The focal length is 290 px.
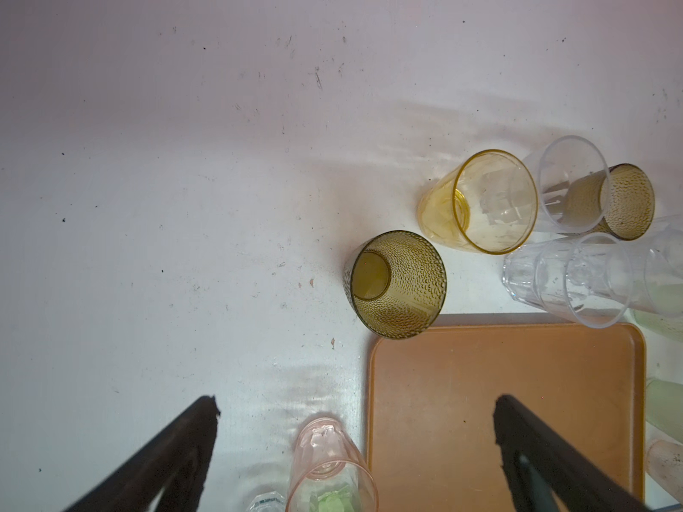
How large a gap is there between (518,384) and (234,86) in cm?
43.9

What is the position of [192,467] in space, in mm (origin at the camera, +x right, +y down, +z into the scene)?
(-44, 59, 88)

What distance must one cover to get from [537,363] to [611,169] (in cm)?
21.8

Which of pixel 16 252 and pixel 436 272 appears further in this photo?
pixel 16 252

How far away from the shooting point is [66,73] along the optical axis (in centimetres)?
26.1

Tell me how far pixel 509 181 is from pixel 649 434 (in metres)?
0.413

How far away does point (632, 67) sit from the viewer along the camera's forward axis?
0.373 meters

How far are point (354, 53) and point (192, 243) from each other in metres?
0.248

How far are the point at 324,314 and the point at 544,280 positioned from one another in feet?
0.728

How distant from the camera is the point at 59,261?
0.260 metres

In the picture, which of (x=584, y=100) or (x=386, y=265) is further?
(x=584, y=100)

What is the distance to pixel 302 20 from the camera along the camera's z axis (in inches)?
11.61

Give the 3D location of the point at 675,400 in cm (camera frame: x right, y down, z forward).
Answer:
(41.5, 16.7, 33.8)

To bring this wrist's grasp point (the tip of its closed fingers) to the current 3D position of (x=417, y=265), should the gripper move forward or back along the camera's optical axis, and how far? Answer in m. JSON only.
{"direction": "forward", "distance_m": 0.161}

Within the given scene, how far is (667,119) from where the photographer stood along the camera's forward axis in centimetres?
38.4

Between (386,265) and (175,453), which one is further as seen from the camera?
(386,265)

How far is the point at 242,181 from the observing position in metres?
0.285

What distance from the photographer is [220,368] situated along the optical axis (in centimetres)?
28.3

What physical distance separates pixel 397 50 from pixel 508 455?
0.353 metres

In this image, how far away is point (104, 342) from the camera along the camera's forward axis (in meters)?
0.266

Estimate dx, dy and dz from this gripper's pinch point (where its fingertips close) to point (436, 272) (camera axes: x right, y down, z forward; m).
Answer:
(0.074, -0.037, 0.134)

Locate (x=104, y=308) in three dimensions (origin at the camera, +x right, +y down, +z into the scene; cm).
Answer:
(-21.0, 4.3, 26.6)

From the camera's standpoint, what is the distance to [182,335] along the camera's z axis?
0.908 ft

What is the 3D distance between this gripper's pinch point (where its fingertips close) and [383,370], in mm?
227

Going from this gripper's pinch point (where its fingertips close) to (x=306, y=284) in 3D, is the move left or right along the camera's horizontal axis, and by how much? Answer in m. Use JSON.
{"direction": "left", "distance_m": 0.039}

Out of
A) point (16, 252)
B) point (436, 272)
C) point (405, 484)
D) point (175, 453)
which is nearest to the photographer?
point (175, 453)

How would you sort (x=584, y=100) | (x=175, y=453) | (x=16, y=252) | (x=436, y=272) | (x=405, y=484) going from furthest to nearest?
(x=584, y=100) > (x=405, y=484) > (x=16, y=252) > (x=436, y=272) > (x=175, y=453)
